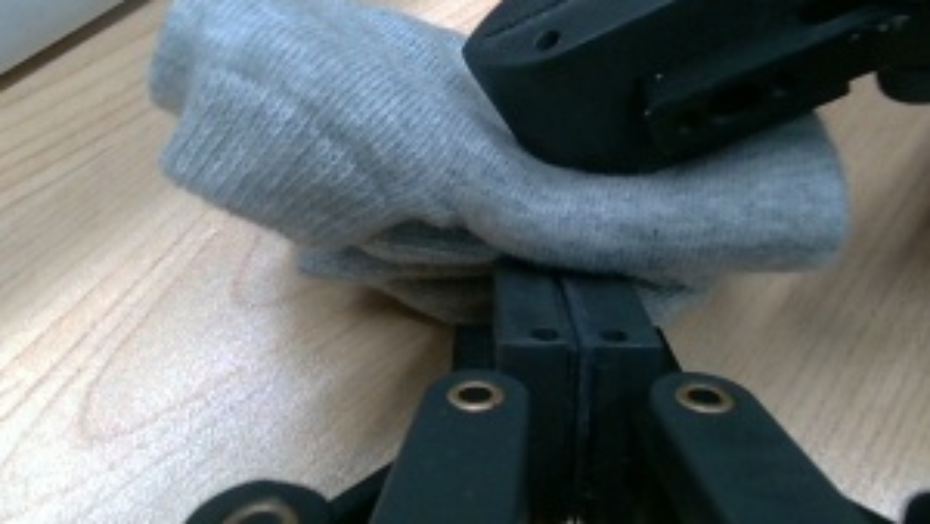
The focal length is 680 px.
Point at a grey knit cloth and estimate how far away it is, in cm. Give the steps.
Position in the image: (345, 141)
Edge pixels: (154, 95), (808, 266)
Span in pixels = √((808 − 154)² + (266 − 95)²) = 676 px
True span ≈ 7.8 cm
Depth = focal length × true span ÷ span in pixels = 680 × 7.8 ÷ 676 = 7.8 cm
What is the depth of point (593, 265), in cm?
7.7
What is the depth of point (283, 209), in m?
0.078
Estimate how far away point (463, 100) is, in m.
0.082
